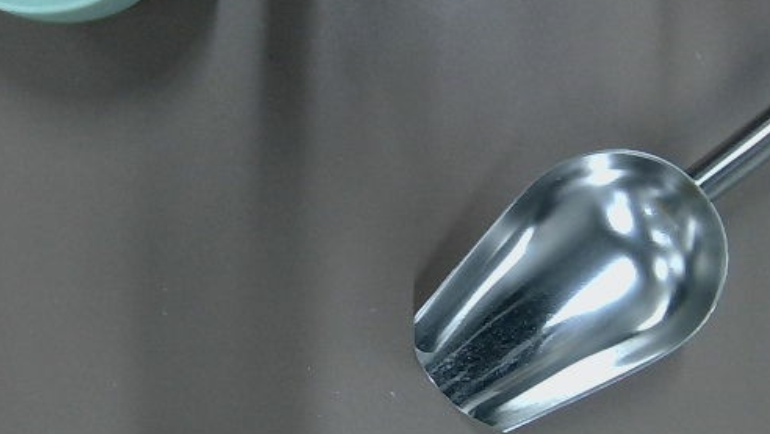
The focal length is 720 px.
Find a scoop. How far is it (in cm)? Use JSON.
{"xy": [572, 289], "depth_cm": 33.4}
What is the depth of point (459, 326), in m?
0.343
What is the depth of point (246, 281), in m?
0.365
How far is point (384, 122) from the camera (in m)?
0.362
